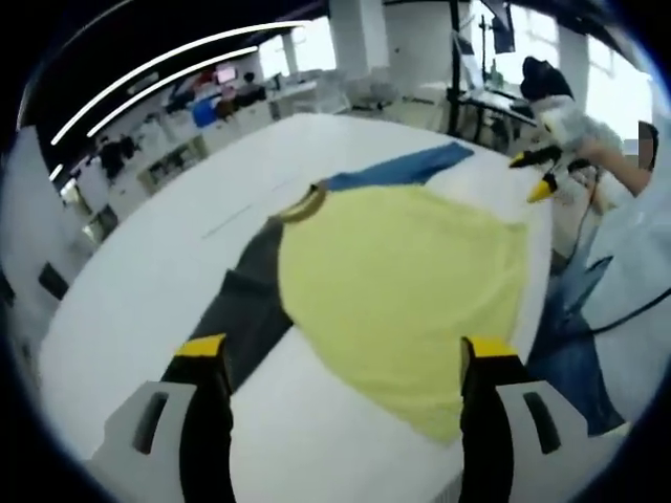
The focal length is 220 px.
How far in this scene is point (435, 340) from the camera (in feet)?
0.73

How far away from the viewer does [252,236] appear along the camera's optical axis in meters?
0.39

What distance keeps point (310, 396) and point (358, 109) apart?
13.977 feet

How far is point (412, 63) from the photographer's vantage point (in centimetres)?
318.3

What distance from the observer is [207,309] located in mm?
287

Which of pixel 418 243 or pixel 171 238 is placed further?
pixel 171 238

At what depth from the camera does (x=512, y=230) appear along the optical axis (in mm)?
306

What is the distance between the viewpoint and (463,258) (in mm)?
290

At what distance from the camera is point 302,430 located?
0.559 ft

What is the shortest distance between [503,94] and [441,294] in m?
1.52

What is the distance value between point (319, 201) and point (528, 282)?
1.296 feet

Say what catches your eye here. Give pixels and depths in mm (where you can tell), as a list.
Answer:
- white table [127,283]
- tan collar [302,204]: 418 mm

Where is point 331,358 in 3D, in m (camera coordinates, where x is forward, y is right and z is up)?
(0.225, -0.013, -0.127)

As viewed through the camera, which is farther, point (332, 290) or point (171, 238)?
point (171, 238)

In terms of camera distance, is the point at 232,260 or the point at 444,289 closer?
the point at 444,289

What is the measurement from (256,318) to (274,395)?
0.11 meters

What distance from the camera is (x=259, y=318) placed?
271 millimetres

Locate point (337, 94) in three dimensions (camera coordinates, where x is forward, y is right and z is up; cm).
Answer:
(201.8, -7.4, 163.0)
